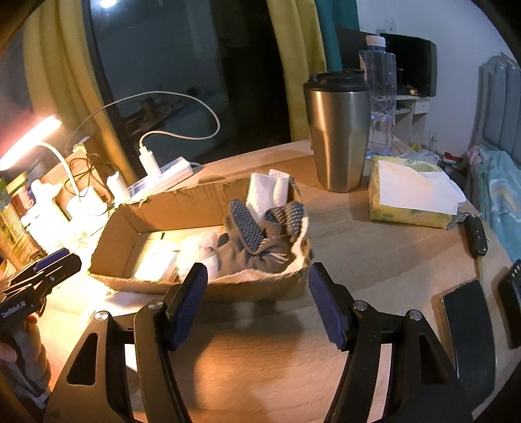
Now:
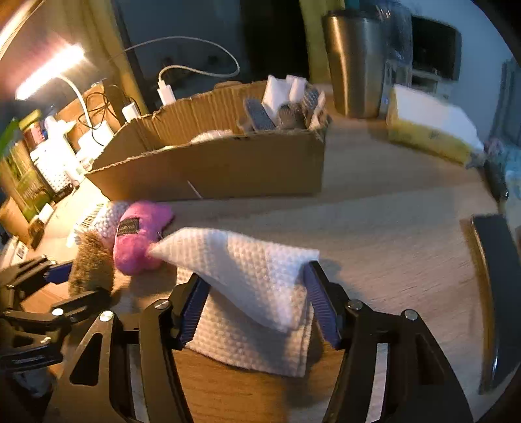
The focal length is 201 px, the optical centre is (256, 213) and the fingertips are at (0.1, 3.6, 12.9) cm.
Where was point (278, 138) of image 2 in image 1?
[265, 282]
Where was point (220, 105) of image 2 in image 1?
[205, 199]
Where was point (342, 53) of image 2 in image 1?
[325, 132]
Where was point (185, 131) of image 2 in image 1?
[173, 220]
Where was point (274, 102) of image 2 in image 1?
[258, 202]
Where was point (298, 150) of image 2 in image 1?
[282, 285]
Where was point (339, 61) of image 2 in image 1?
[322, 139]
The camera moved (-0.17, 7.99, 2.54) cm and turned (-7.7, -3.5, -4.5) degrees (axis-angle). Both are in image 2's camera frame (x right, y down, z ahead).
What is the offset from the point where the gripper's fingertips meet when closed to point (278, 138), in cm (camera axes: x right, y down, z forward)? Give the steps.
Same point in image 1: (265, 282)
Lens distortion: small
Without the rotation = (265, 282) rotated by (7.7, 3.5, 4.5) degrees = (273, 254)
Disparity in y = 254 - 138 = 116 px
Pixels from centre = 254 - 213 = 41 px
Depth = (focal length * move down - pixels from centre * move ahead) / disparity = (201 * 7.99 - 41 * 2.54) / 116 = (1605.99 - 104.14) / 116 = 1501.85 / 116 = 12.9 cm
Right of the camera: about 1.5 cm
Down from the camera: about -5.1 cm
Offset = (right, down, depth) - fingertips = (1.5, -5.1, 12.9) - (0.1, 3.6, 12.9) = (1.4, -8.7, 0.0) cm
Between the fingers? no
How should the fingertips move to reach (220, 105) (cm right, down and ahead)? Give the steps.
Same point in image 1: (205, 199)
Lens distortion: too large to triangulate
Estimated depth: about 22.4 cm
Right of the camera: about -4.6 cm
Down from the camera: about -13.6 cm
Offset = (right, down, depth) - fingertips = (-4.6, -13.6, 22.4) - (0.1, 3.6, 12.9) = (-4.7, -17.2, 9.5) cm
Between the fingers? no
